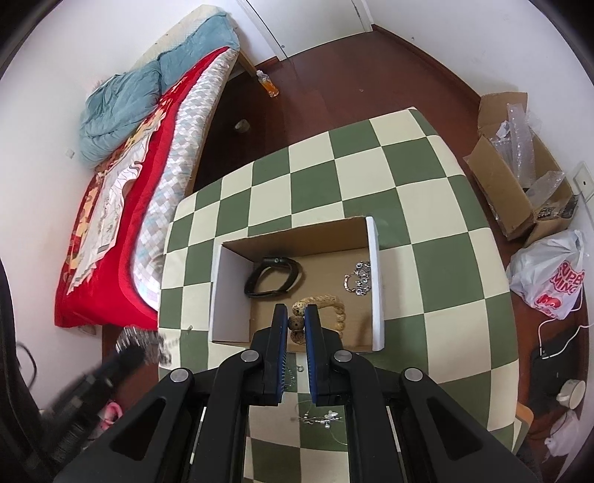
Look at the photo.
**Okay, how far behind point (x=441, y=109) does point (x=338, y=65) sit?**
432 mm.

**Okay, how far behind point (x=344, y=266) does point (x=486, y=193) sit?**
235 mm.

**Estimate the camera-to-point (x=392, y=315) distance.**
227 mm.

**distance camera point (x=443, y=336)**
194 mm.

